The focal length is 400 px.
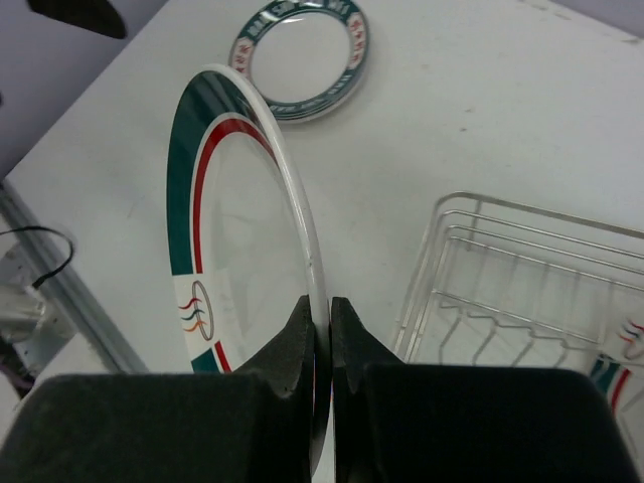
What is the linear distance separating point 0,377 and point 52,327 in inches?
4.10

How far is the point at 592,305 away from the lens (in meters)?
0.396

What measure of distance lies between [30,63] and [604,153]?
837 mm

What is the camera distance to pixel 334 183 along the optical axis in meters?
0.507

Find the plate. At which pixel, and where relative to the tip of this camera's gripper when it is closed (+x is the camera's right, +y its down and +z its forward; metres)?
(233, 215), offset (-0.053, -0.040, 0.084)

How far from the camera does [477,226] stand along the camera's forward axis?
1.471 feet

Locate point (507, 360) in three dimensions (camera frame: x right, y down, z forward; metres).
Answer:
(0.185, 0.119, 0.401)

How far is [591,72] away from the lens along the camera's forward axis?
1.525 ft

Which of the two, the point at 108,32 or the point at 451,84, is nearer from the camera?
the point at 108,32

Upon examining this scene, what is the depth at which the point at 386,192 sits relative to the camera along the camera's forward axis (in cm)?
48.6

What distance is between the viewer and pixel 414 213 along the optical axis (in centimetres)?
47.1

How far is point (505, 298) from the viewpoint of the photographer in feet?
1.376

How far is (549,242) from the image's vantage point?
0.424 metres

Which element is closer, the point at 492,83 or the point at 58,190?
the point at 492,83

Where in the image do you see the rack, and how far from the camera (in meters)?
[523,266], 0.424 meters

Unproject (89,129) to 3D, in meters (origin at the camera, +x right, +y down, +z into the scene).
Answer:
(-0.393, -0.190, 0.648)

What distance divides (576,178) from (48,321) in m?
0.701

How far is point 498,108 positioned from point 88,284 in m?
0.600

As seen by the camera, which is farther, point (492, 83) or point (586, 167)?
point (492, 83)
